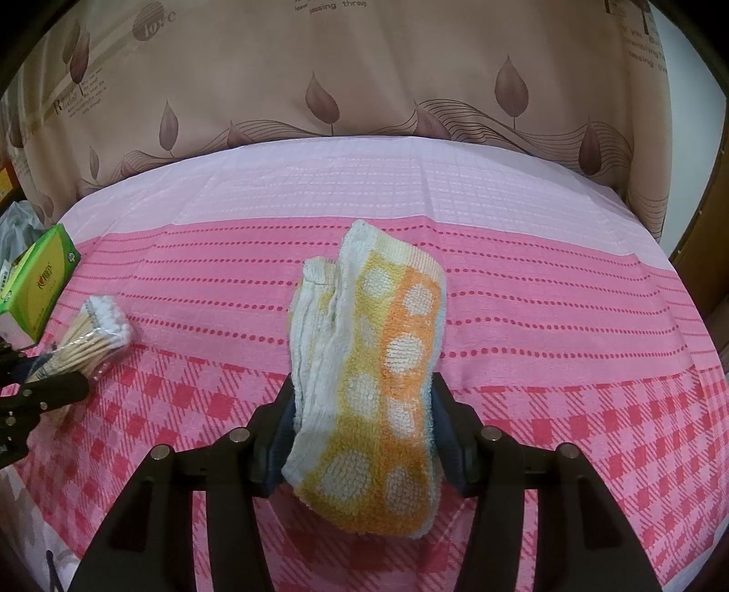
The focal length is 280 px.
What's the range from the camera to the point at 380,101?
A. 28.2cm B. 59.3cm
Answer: A
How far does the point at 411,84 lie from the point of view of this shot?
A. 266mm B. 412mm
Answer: A
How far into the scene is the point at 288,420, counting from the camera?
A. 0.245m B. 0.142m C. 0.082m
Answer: C
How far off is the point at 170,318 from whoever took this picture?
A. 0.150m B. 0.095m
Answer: A
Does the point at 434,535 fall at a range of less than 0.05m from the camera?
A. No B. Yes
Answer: A
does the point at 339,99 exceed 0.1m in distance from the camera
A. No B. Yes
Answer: B
